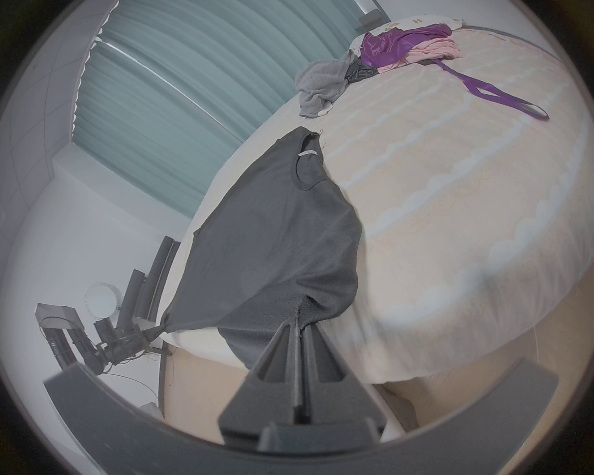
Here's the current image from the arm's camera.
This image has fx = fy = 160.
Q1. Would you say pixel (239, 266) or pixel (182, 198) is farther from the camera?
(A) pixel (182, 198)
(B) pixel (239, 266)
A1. A

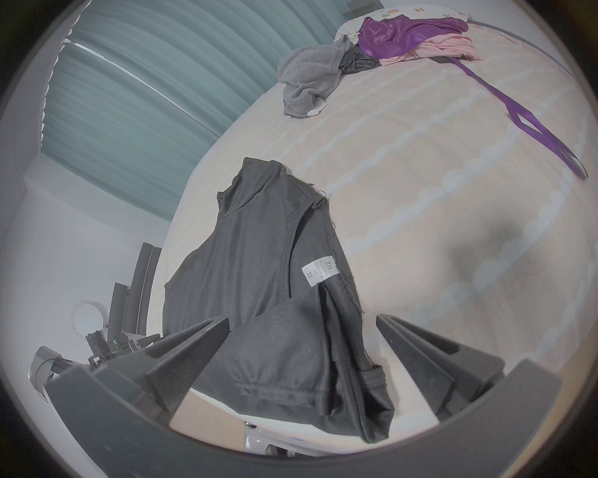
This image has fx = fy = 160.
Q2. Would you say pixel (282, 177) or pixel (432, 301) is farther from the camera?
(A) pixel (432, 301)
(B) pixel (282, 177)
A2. B

